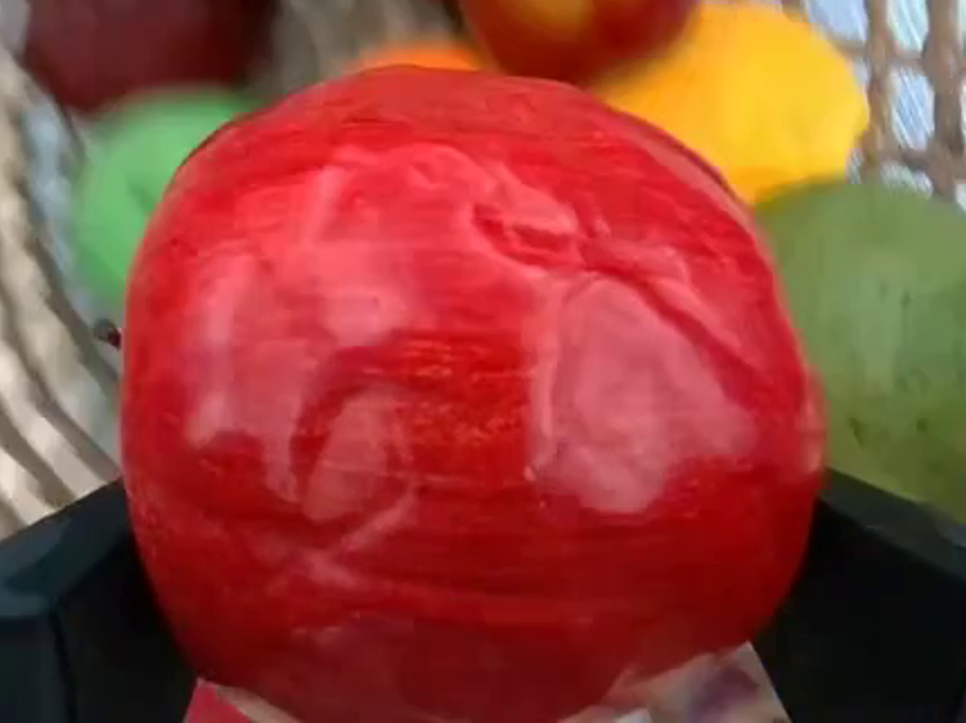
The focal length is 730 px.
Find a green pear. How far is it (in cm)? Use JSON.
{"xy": [953, 364], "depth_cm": 12.9}
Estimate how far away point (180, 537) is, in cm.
6.6
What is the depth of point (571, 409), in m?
0.062
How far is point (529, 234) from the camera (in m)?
0.065
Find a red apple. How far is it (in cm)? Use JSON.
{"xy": [468, 400], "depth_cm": 6.1}
